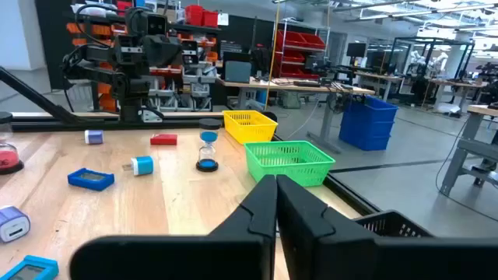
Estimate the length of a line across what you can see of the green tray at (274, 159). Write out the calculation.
Actual size ≈ 16.2 cm
Edges: (247, 163), (333, 163)
Size in pixels = 333 − 247 = 86 px
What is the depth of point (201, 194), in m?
0.426
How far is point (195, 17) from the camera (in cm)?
241.9
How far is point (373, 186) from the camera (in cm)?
224.6
